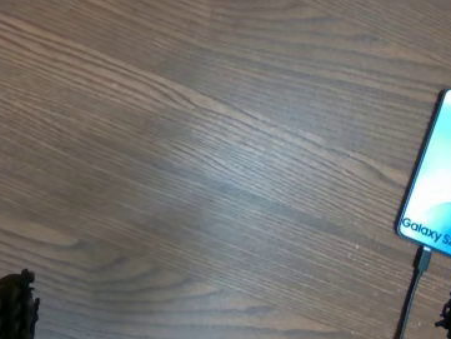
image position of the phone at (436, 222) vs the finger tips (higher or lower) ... higher
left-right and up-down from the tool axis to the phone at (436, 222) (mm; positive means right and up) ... 200, -160
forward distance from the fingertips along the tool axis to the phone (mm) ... 254
